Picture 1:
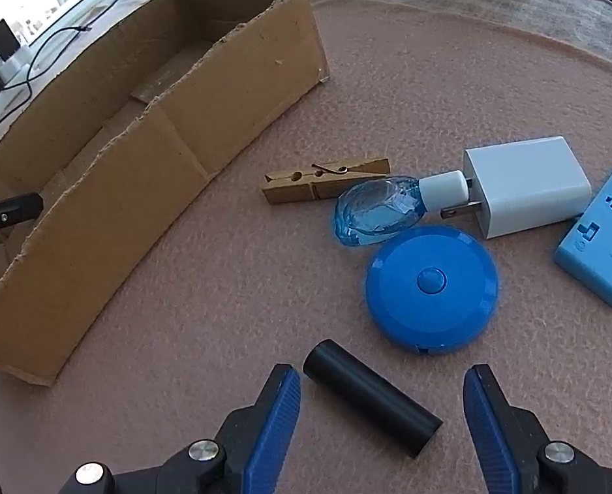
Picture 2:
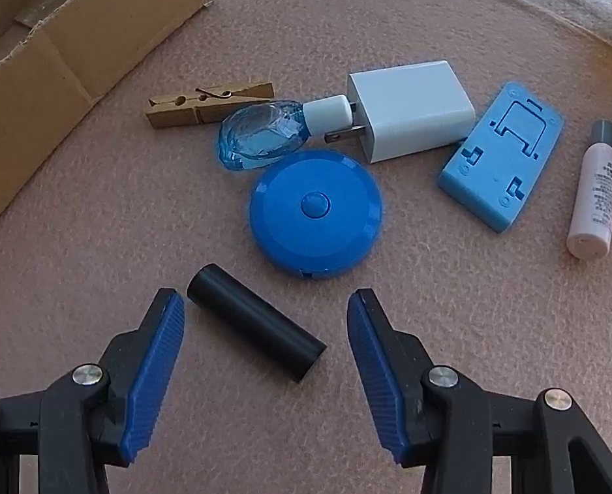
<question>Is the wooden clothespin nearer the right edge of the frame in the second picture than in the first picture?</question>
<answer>no</answer>
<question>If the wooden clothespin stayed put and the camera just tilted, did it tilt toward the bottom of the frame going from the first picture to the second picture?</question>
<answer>yes</answer>
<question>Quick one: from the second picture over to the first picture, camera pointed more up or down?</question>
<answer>up</answer>
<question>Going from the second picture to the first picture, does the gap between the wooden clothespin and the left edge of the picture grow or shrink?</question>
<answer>grow</answer>
